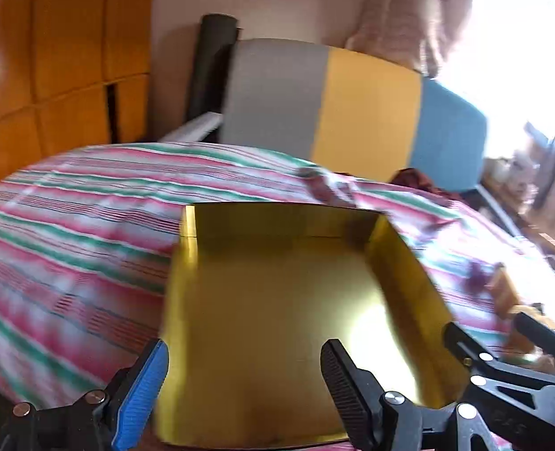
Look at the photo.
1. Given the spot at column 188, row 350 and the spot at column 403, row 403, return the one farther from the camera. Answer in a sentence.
Between the spot at column 188, row 350 and the spot at column 403, row 403, the object deeper in the scene is the spot at column 188, row 350.
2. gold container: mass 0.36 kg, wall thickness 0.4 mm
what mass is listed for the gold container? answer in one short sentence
the gold container's mass is listed as 0.36 kg.
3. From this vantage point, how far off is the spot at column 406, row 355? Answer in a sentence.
The z-distance from the camera to the spot at column 406, row 355 is 25 cm.
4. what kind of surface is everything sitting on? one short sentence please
it's a surface covered with a striped, colorful cloth.
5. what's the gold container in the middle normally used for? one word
storage
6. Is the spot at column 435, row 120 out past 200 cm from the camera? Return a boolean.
false
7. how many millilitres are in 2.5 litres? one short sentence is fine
there are 2500 millilitres in 2.5 litres.
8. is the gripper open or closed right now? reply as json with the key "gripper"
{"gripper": "open"}
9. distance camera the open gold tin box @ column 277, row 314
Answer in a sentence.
The distance between the camera and the open gold tin box @ column 277, row 314 comes out to 27 cm.
